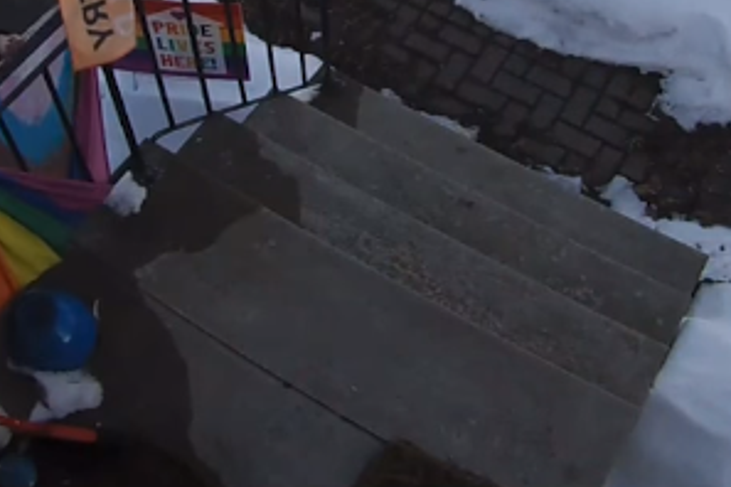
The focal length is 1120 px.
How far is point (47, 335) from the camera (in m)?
3.738
